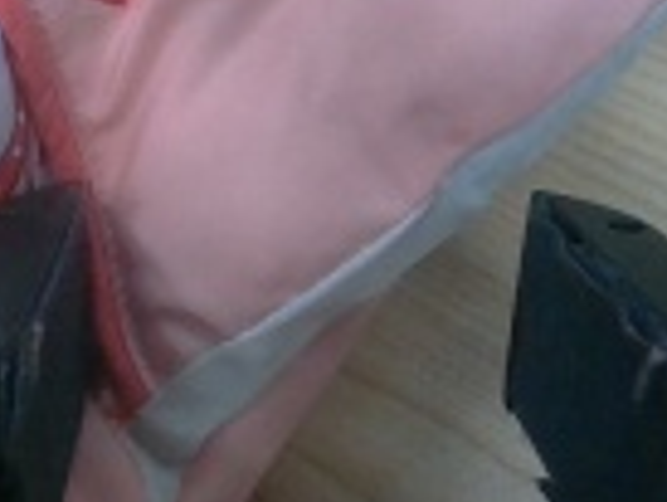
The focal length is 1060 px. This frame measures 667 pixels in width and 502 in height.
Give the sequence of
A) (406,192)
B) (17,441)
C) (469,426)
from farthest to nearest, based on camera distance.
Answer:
(469,426), (406,192), (17,441)

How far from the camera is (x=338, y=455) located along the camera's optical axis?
0.153 m

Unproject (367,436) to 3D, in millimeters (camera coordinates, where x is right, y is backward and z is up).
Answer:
(4, -154, -26)

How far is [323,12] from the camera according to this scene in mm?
94

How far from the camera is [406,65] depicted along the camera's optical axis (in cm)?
9.6

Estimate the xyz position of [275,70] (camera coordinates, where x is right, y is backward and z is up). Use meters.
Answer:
(-0.005, -0.095, 0.016)

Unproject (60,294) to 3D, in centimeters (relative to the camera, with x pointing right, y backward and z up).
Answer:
(-2.0, -7.4, -0.3)

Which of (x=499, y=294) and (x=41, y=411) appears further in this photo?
(x=499, y=294)

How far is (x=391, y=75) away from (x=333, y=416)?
0.071 meters

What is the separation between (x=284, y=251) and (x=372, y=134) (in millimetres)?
16

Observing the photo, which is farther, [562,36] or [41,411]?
[562,36]

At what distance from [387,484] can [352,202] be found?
0.249 ft

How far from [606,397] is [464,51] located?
3.2cm

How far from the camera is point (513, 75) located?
0.312 ft

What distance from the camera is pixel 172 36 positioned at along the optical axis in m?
0.087

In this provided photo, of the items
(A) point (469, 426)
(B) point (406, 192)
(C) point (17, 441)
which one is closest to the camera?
(C) point (17, 441)

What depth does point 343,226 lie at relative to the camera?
0.279 ft

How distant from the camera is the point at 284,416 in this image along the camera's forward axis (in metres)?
0.101

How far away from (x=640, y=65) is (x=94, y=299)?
0.410ft

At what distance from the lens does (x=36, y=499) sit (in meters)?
0.069

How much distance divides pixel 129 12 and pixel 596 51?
0.039 metres

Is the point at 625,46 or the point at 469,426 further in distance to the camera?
the point at 469,426

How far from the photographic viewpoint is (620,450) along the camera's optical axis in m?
0.083
